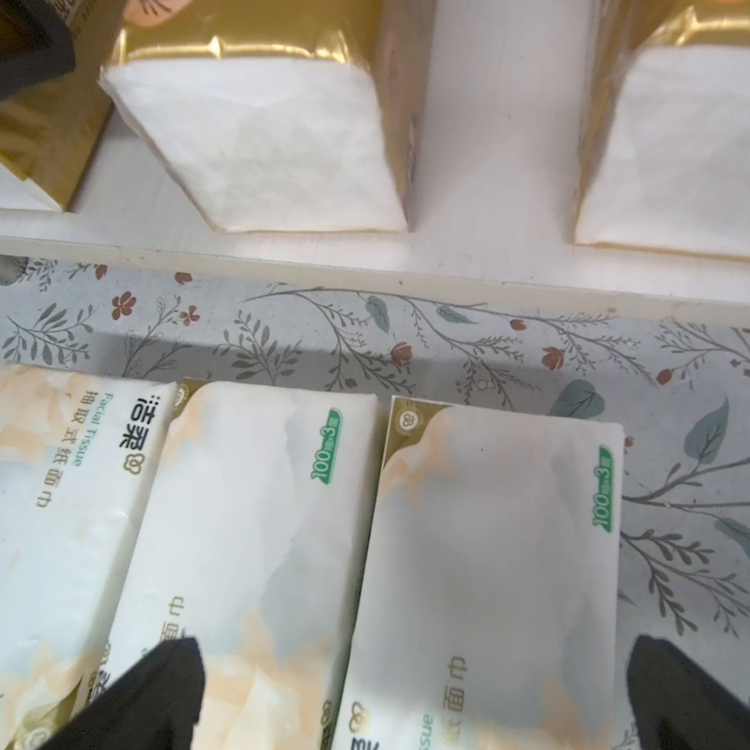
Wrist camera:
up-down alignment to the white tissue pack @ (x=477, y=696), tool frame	Down: 5 cm
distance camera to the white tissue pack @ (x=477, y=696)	14 cm
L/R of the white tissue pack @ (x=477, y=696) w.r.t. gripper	Right
